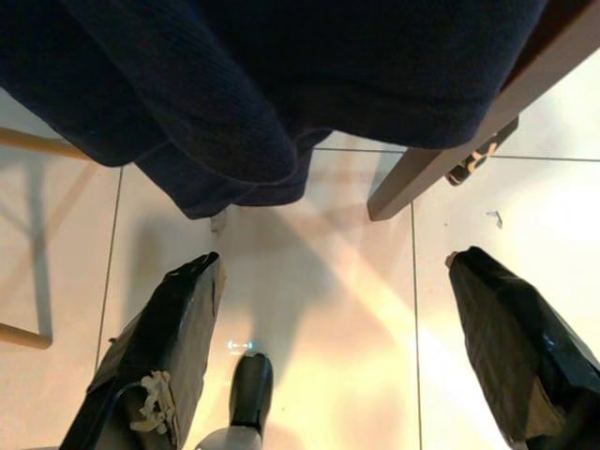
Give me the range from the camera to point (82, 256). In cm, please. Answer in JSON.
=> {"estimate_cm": 65.8}
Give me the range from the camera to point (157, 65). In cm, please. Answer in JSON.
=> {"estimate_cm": 8.3}
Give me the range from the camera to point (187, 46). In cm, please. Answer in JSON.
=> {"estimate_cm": 8.0}
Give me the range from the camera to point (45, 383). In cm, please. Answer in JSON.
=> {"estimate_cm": 60.9}
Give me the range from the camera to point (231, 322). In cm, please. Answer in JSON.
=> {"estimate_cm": 64.8}
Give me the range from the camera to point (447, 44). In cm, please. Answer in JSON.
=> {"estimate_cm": 8.6}
